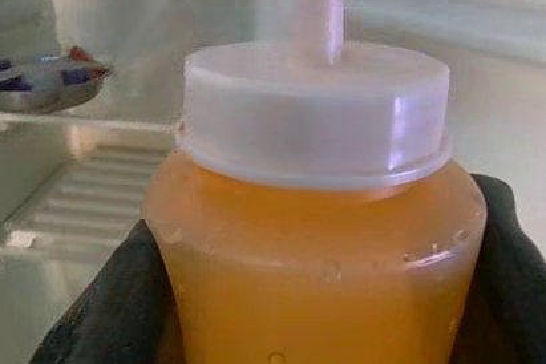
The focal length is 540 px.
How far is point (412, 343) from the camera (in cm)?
6.7
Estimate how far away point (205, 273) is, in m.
0.064
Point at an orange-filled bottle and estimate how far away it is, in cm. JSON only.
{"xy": [314, 218], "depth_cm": 6.2}
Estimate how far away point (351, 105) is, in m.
0.057
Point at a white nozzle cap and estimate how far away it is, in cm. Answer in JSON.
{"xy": [359, 124], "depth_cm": 5.8}
